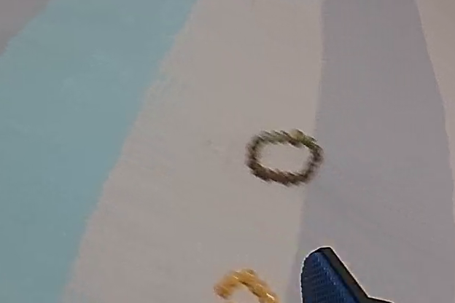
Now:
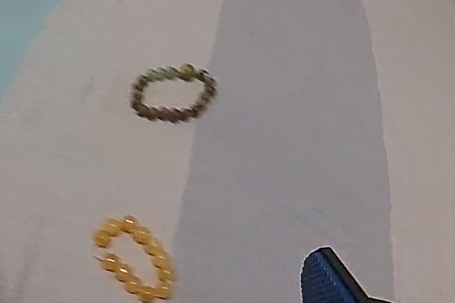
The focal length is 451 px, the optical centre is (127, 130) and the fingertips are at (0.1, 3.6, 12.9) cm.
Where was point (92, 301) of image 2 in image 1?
out of view
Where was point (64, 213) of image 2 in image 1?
[188, 263]
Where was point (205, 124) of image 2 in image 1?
[313, 188]
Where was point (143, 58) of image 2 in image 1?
[256, 119]
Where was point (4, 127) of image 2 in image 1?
[126, 174]
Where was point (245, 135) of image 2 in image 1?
[345, 202]
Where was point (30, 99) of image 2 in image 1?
[151, 148]
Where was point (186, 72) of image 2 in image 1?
[296, 137]
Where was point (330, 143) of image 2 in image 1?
[413, 214]
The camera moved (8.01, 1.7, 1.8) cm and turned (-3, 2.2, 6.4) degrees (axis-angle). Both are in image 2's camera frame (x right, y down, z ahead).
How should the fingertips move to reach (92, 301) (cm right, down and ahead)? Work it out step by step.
Match in image 1: out of view, so can't triangulate
Depth by eye ≈ 25.2 cm
Right of the camera ≈ -2.0 cm
Down from the camera ≈ 10.1 cm
From the fingertips = (right, down, depth) - fingertips = (-2.0, 10.1, 25.2) - (0.1, 3.6, 12.9) = (-2.1, 6.5, 12.3) cm
Between the fingers? no
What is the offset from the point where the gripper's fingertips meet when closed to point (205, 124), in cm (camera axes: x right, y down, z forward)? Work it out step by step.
Match in image 1: (313, 188)
Lens distortion: too large to triangulate
Depth by eye ≈ 32.1 cm
Right of the camera = (x - centre x) · depth / focal length = (205 - 127) · 32.1 / 451 = 5.6 cm
Down from the camera = (y - centre y) · depth / focal length = (124 - 130) · 32.1 / 451 = -0.4 cm
From the fingertips = (right, down, depth) - fingertips = (5.6, -0.4, 32.1) - (0.1, 3.6, 12.9) = (5.5, -4.0, 19.2) cm
Between the fingers? no
